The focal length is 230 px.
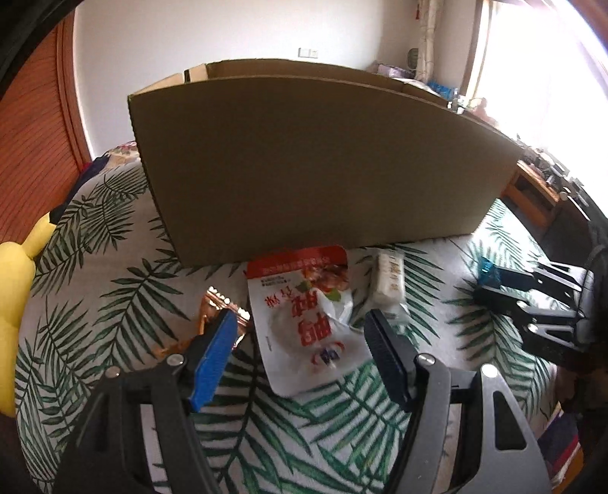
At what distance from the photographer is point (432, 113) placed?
3.83 inches

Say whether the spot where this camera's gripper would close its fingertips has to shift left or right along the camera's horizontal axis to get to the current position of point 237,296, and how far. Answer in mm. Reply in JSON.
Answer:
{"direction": "left", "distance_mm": 42}

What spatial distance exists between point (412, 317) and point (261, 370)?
4.23 inches

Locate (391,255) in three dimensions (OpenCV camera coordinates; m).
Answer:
(0.066, 0.002, 0.165)

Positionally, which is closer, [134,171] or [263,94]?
[263,94]

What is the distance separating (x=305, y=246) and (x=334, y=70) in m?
0.265

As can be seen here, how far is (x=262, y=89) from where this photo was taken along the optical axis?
77 mm

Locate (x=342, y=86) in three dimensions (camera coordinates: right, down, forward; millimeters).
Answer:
(18, -72, 82)

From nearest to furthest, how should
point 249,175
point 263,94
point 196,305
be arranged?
point 263,94
point 249,175
point 196,305

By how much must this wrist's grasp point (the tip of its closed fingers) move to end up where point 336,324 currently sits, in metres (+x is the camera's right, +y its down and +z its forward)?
(0.019, 0.004, -0.009)

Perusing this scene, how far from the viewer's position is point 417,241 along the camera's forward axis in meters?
0.200

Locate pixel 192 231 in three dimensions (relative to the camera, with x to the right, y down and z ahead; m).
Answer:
(-0.066, -0.012, 0.129)

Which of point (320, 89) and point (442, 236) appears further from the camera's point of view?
point (442, 236)

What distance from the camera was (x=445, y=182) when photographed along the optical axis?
14.4 centimetres

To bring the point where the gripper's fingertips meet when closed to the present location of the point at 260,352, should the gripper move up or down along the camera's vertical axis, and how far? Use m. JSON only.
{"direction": "down", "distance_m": 0.018}

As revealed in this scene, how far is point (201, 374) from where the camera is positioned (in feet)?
0.223

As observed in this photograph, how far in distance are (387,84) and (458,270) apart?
0.290 m

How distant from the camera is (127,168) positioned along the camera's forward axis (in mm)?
248

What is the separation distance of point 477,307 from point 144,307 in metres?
0.259

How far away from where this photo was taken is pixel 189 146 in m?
0.089

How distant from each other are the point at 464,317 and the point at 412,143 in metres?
0.138

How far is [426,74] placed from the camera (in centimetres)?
128.5

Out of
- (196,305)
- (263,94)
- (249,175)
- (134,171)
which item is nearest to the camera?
(263,94)

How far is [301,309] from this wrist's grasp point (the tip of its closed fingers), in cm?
0.2

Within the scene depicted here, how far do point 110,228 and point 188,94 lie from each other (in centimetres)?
18.0

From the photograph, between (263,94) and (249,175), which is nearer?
(263,94)

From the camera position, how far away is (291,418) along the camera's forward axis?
0.326ft
